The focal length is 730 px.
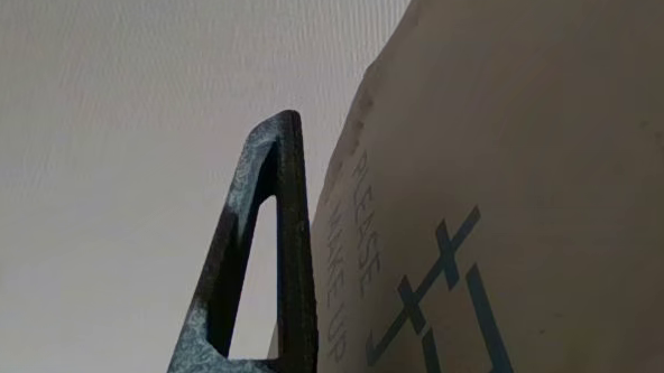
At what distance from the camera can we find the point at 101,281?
12.19 inches

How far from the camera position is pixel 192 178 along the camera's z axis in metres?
0.26

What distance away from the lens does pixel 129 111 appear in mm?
234

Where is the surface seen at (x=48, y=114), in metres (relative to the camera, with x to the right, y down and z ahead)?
(-0.092, -0.023, 0.231)

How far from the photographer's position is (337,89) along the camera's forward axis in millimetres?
235

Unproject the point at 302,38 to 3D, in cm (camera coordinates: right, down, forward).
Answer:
(-1.0, -4.4, 22.0)

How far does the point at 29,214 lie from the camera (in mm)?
270

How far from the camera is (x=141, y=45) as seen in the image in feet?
0.71

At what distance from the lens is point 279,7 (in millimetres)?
212

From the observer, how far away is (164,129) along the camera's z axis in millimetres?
242

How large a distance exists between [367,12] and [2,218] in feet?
0.52

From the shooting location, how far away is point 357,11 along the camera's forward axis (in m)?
0.22

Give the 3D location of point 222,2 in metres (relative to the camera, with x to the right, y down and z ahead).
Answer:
(-0.032, -0.053, 0.209)
